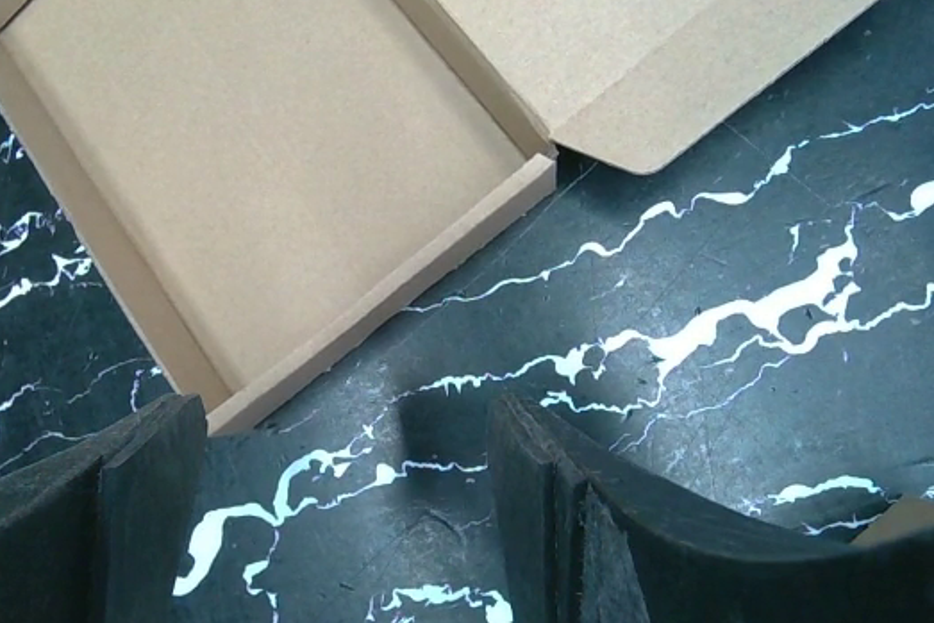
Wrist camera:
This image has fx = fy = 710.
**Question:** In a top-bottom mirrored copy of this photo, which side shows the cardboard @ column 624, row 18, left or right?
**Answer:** right

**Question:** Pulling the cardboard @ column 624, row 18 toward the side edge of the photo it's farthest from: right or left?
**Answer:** left

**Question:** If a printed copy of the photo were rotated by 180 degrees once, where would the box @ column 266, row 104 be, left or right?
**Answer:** right

